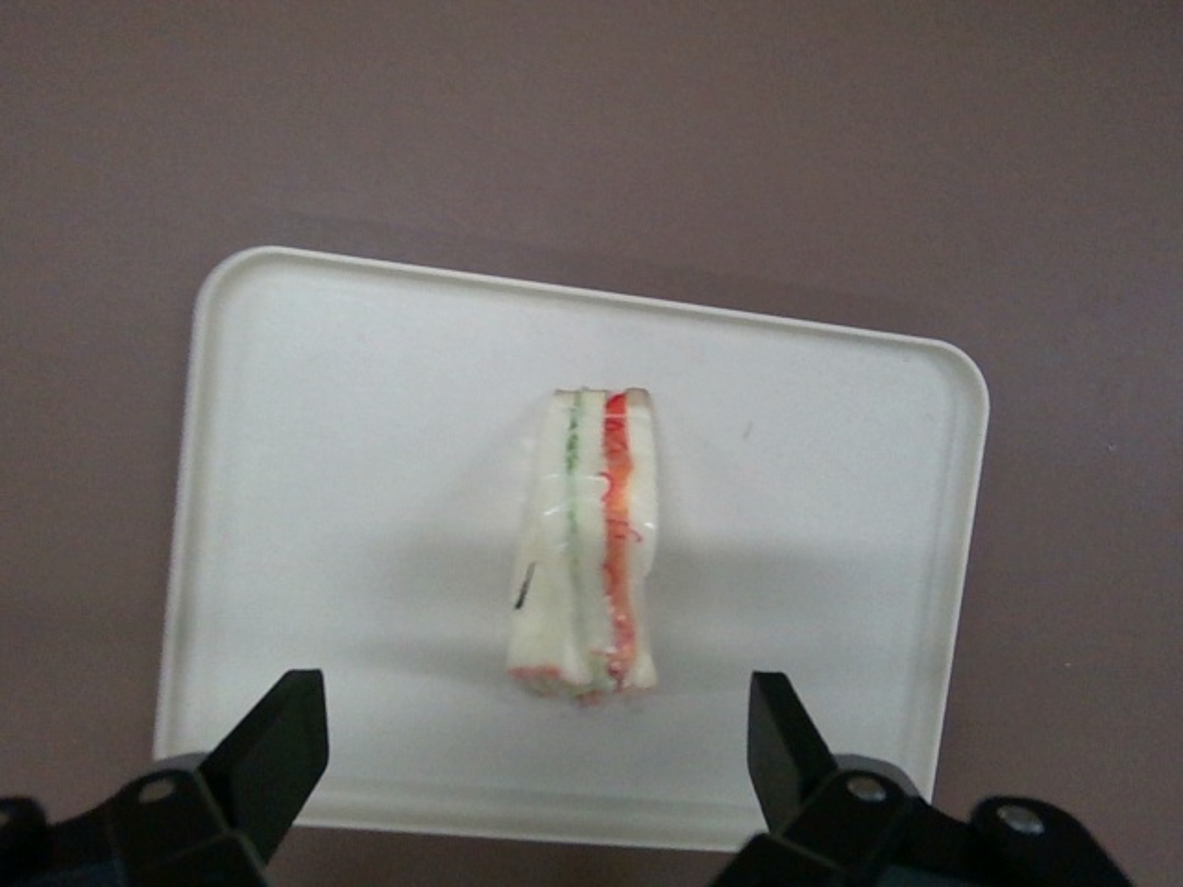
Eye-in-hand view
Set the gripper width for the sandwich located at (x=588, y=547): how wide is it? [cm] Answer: 5.9 centimetres
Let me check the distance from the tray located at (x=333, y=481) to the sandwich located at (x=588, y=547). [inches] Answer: 5.0 inches
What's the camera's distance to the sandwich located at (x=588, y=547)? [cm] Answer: 30.0 centimetres
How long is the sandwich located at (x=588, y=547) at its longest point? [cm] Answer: 13.7 centimetres
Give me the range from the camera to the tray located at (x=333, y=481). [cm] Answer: 33.3 centimetres
